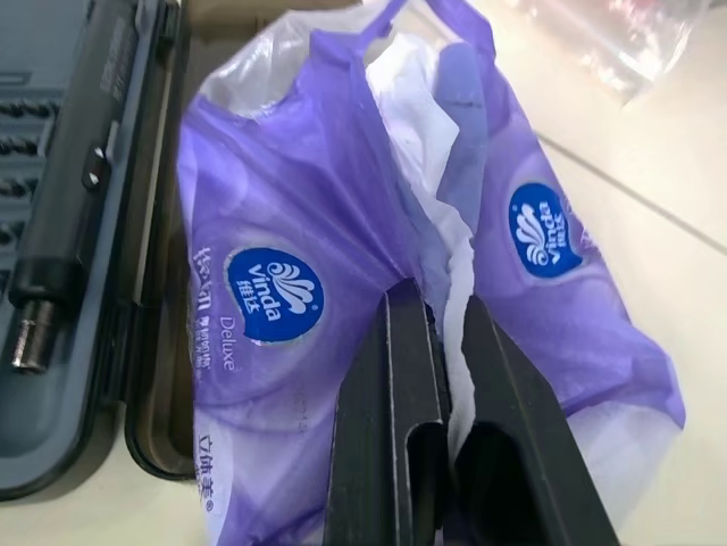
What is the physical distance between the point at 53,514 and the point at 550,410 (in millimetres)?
117

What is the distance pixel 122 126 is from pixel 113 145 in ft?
0.037

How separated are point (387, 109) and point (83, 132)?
11.0 cm

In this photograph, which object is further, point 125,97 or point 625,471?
point 125,97

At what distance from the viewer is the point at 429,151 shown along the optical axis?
107 mm

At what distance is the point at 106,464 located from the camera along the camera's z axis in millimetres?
114

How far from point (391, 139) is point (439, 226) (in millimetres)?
27

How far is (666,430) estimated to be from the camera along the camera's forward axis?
9.3 cm

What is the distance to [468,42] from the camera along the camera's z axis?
0.135m

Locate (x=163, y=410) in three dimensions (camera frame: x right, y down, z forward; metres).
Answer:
(-0.054, 0.038, 0.124)

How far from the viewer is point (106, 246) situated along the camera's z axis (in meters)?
0.137

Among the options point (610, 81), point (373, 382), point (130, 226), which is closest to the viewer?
point (373, 382)

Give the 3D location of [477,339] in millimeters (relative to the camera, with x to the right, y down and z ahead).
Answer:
(18, 10, 68)

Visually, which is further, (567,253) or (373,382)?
(567,253)

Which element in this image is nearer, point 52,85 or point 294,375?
point 294,375

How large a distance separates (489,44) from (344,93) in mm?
52

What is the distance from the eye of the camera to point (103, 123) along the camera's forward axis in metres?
0.160

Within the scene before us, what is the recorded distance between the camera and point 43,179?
0.452 feet

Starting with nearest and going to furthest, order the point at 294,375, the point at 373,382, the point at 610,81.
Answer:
the point at 373,382
the point at 294,375
the point at 610,81

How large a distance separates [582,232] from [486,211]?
2.8 centimetres

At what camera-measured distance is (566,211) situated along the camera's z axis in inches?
4.75

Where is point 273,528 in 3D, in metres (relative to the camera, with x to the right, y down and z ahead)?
(-0.014, 0.044, 0.076)

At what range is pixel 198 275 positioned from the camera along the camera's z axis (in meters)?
0.101
